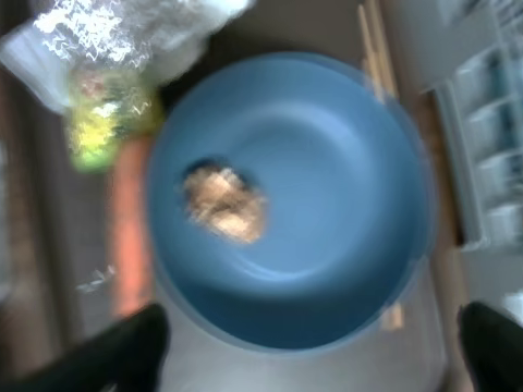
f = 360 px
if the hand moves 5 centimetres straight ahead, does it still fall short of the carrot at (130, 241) Yes
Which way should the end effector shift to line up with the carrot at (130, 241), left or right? Going by the photo, left.
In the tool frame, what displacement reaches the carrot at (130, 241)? Move 11.9 centimetres left, 5.4 centimetres down and 12.0 centimetres forward.
